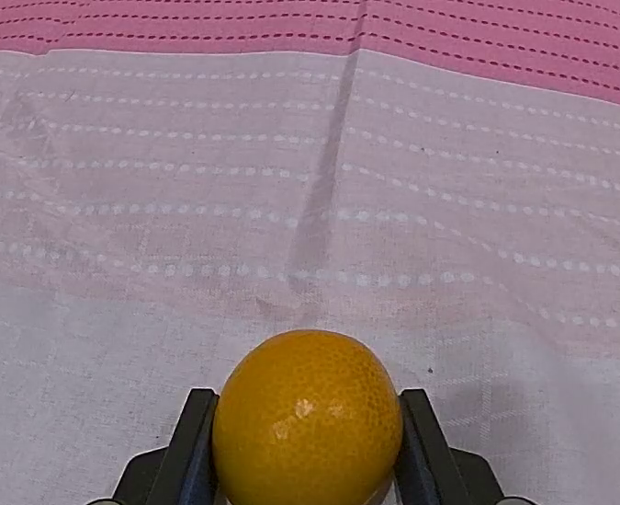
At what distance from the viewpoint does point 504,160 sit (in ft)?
0.601

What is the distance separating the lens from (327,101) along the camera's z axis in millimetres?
202

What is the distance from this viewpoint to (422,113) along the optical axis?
0.652 ft

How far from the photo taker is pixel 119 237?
0.161m

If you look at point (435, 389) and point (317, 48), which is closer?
point (435, 389)

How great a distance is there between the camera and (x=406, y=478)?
9.8cm

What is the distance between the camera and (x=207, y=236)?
0.160 metres

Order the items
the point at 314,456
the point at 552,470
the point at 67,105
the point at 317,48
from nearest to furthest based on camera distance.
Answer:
the point at 314,456, the point at 552,470, the point at 67,105, the point at 317,48

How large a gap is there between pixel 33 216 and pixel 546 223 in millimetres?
163

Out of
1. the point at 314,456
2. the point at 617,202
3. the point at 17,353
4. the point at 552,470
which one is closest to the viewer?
the point at 314,456

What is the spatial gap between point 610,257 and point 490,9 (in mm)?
159

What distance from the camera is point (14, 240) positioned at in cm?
16.1

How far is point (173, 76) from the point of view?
0.217m

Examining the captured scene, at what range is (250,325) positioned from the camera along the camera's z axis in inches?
5.56

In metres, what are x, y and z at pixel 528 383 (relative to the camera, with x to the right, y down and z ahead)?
(0.054, 0.032, 0.130)

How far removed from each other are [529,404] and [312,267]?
67 mm

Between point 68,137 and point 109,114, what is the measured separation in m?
0.018

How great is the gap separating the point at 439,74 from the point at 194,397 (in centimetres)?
16.4

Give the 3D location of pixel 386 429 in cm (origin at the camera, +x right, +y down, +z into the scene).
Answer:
(1.4, 3.1, 9.7)

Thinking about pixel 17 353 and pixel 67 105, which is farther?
pixel 67 105

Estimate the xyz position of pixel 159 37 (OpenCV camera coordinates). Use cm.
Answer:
(-6.9, -9.9, 24.1)

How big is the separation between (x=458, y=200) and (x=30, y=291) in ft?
0.429

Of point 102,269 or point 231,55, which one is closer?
point 102,269
